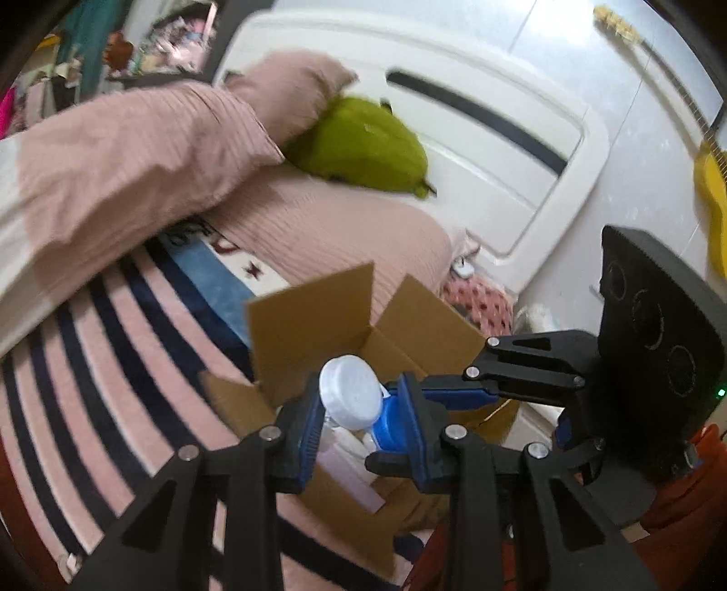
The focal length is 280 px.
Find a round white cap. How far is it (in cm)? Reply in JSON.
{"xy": [349, 386], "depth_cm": 10.2}
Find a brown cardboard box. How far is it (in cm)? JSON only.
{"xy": [306, 325], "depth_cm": 21.5}
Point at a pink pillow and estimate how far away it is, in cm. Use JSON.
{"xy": [289, 89], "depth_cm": 37.4}
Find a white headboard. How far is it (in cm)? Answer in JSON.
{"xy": [518, 152], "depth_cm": 51.2}
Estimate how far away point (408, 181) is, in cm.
57.2
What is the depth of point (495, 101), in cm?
48.2
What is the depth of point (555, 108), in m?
0.415
